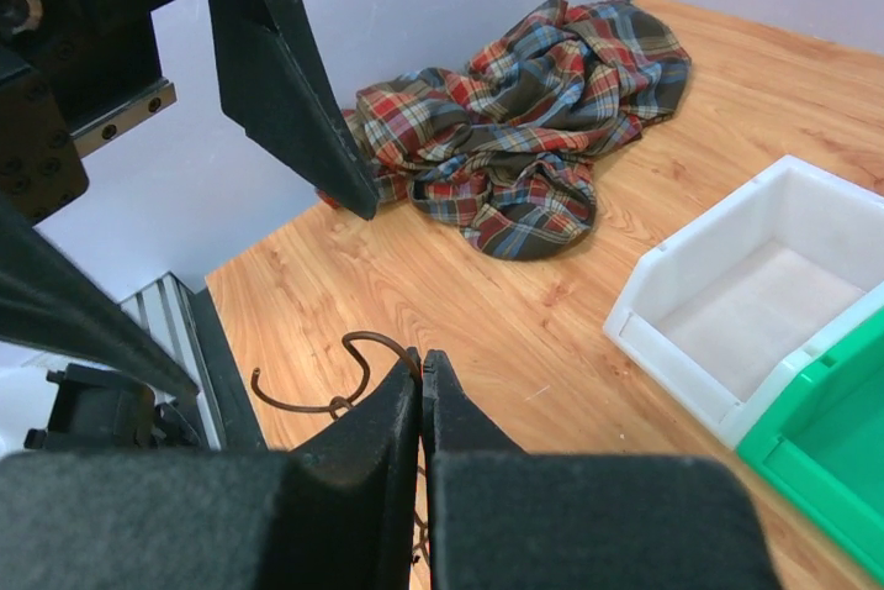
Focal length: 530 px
If the camera stays put, does the green bin located at 861,441 need to go right or left to end up horizontally centred?
Answer:
Left.
On the screen, to get to the white plastic bin located at 747,293, which vertical direction does the plaid shirt located at 483,141 need to take?
Answer:
Down.
Which is it in the photo: is the green bin located at 861,441 to the left or to the right of the plaid shirt located at 483,141?
Answer:
Right.
Which way along the image's horizontal axis does the plaid shirt located at 483,141 need to go to meet the white plastic bin located at 747,293? Reply with left or right.
Answer:
Right.
In the image, should the plaid shirt located at 483,141 move up or down to reach the green bin located at 861,441?
Answer:
Down.
Moving the green bin located at 861,441 so it sits at the plaid shirt located at 483,141: farther from the camera, or closer to the camera?
Answer:
Farther.
